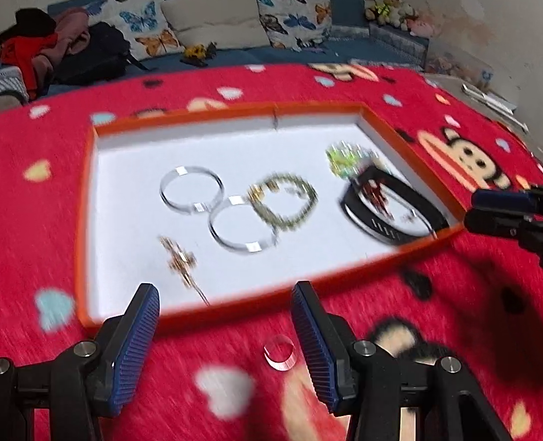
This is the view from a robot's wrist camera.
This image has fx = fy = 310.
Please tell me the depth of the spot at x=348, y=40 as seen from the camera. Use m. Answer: 1.921
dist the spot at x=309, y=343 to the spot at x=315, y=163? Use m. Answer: 0.216
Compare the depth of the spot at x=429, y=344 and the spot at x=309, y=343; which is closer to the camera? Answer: spot at x=309, y=343
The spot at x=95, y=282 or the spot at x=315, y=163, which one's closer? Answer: spot at x=95, y=282
